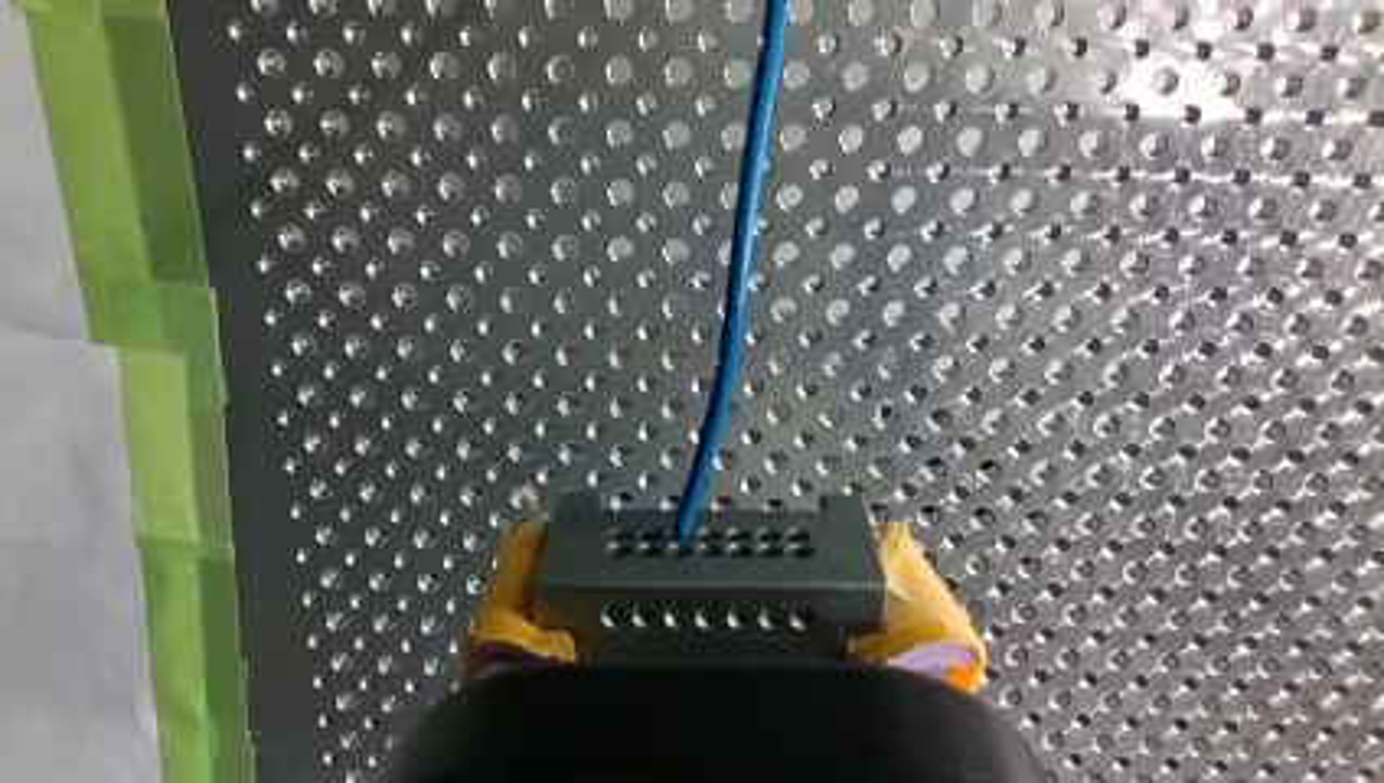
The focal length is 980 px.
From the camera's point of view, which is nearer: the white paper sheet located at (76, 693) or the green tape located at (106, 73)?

the green tape

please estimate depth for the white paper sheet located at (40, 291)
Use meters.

roughly 0.37 m

